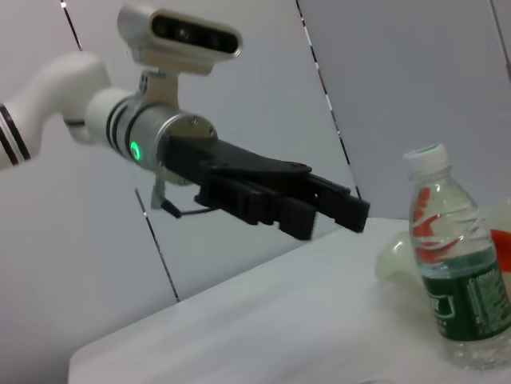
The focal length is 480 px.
width (the cap at (428, 160)) (inches): 1.1
spatial distance the cap at (428, 160) to the bottle at (449, 231) (inches): 2.2
